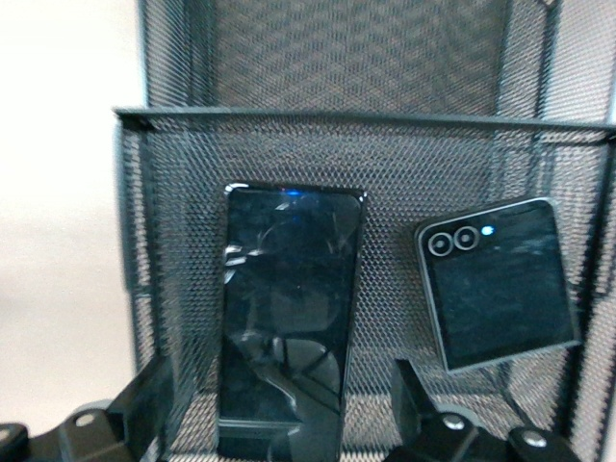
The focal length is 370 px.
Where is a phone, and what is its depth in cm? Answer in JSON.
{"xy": [491, 262], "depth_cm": 19.2}
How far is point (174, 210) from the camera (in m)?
0.21
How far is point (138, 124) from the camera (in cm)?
17.3
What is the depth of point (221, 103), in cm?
30.3
